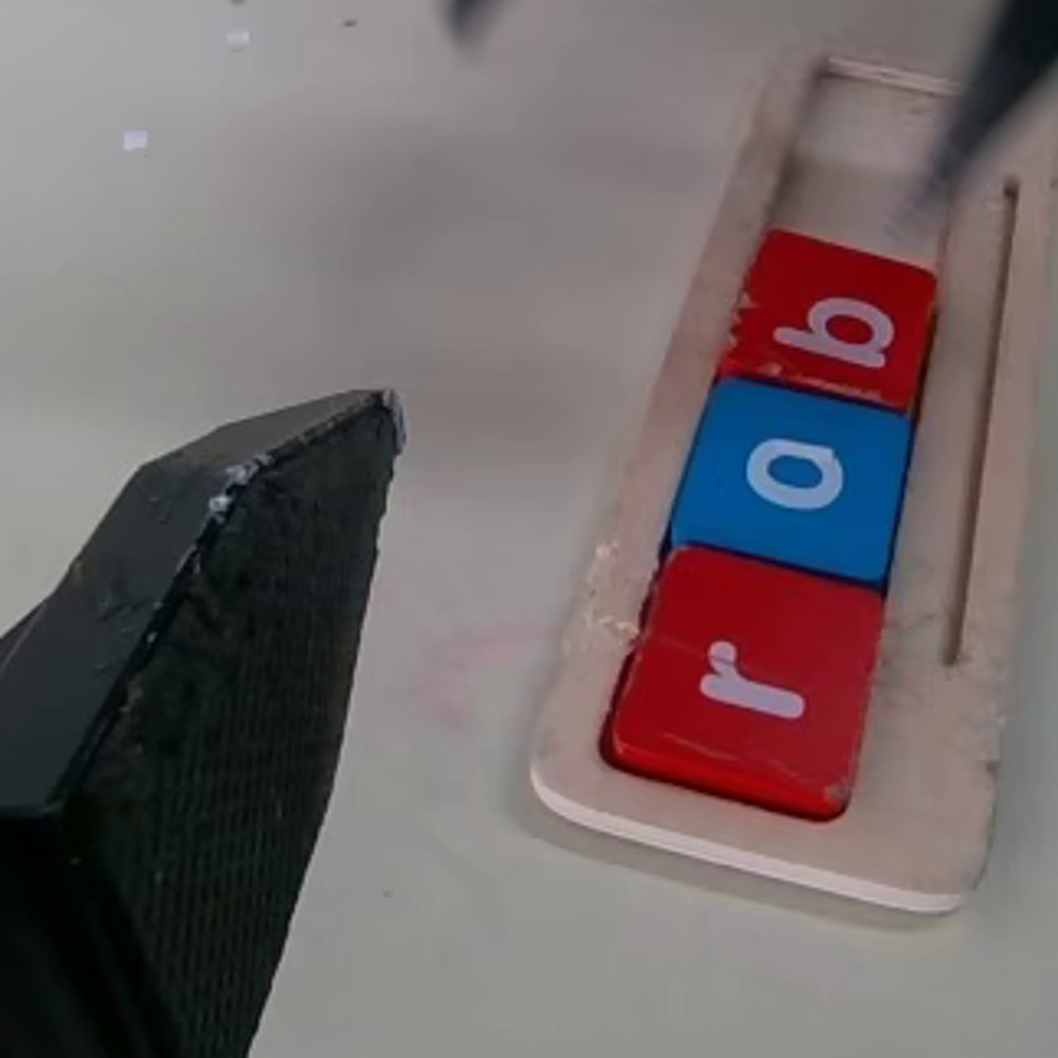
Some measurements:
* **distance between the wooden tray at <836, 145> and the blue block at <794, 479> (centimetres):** 8.3
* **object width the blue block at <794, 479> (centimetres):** 3.1
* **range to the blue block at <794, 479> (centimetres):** 19.1
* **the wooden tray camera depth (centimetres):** 24.9
